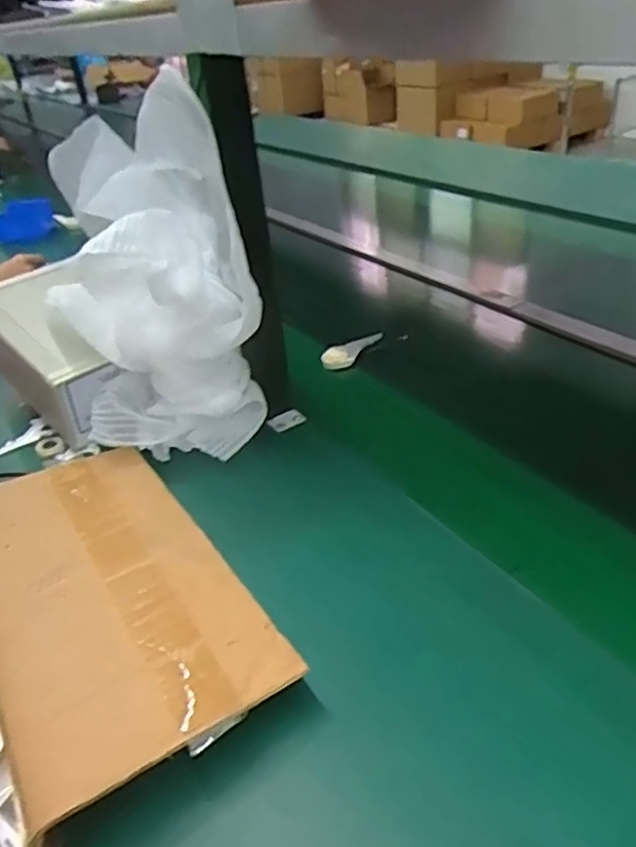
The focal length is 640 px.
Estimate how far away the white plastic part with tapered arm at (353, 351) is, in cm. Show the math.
Edges: (320, 356), (382, 338)
True span ≈ 9.5 cm
Span in pixels = √((382 − 320)² + (356 − 338)²) = 65 px
Depth = focal length × true span / span in pixels = 640 × 9.5 / 65 = 93.5 cm
